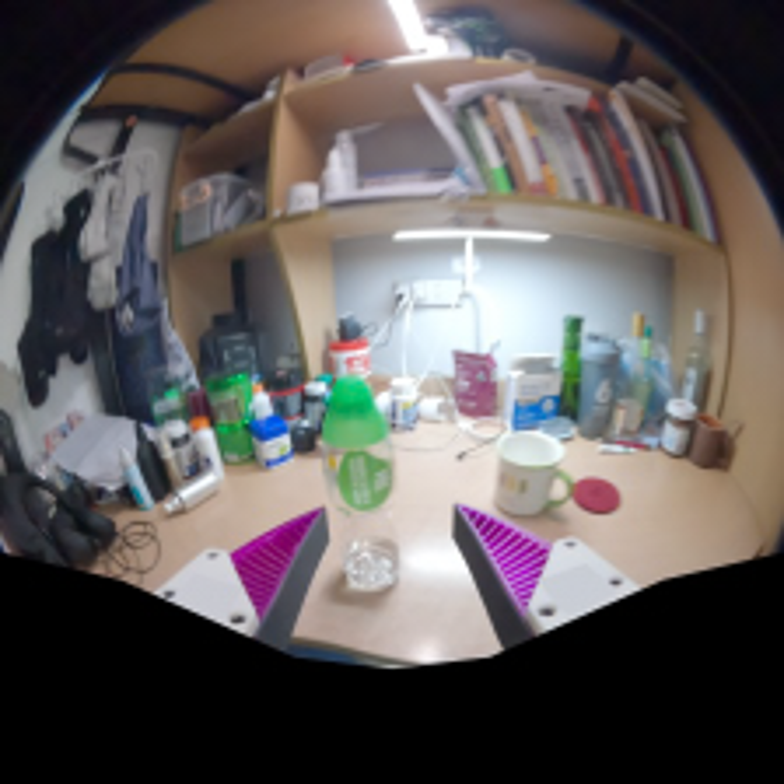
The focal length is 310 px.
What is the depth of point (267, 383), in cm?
63.7
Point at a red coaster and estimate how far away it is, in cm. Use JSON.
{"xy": [596, 495], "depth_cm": 37.9}
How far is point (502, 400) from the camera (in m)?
0.78
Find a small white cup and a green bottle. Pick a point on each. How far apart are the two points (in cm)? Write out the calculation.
Small white cup: at (526, 474), depth ≈ 35.0 cm
Green bottle: at (358, 456), depth ≈ 22.6 cm
Offset across the image ≈ 20.2 cm
Depth offset = 35.0 - 22.6 = 12.4 cm
Straight-line distance = √(offset across the image² + depth offset²) = √(20.2² + 12.4²) = 23.7 cm
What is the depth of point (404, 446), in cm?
60.6
